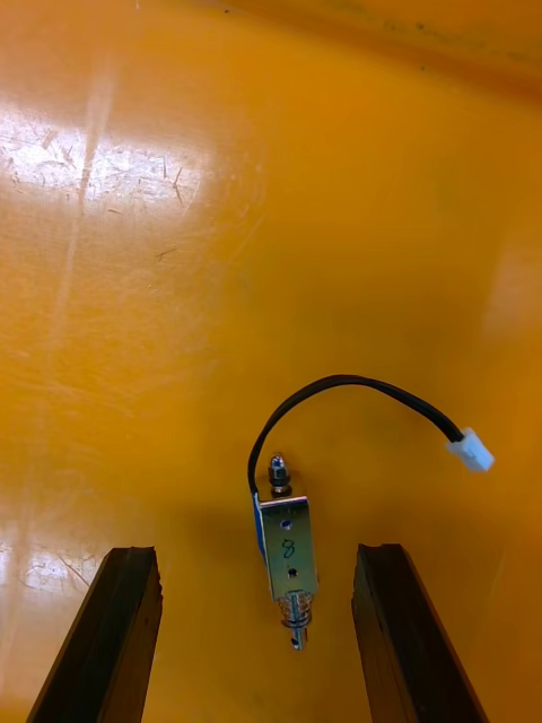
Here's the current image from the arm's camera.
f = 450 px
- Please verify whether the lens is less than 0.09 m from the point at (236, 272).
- No.
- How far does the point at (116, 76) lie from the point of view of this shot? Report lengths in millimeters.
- 113 mm.
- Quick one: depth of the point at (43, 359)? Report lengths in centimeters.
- 12.3 cm.
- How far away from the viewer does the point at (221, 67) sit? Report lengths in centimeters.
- 11.4 cm.
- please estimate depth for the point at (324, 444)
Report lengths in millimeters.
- 133 mm.
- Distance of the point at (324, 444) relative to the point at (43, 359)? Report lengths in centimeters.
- 8.4 cm.
